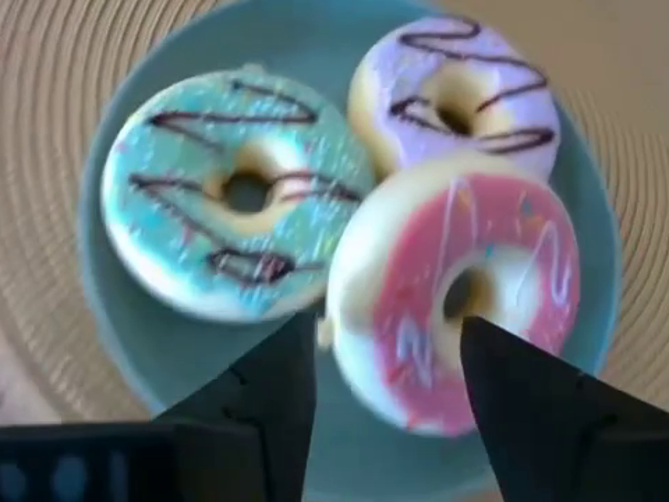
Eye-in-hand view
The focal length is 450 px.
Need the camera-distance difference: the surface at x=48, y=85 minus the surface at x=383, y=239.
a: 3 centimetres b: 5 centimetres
b
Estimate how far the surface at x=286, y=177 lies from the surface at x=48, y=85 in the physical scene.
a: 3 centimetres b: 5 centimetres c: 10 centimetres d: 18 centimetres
c
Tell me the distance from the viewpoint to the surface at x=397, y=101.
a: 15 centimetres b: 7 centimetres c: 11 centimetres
a
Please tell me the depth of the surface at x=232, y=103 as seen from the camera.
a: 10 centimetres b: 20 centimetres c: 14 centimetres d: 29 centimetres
c
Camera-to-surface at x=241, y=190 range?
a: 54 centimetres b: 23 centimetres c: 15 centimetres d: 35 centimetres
c
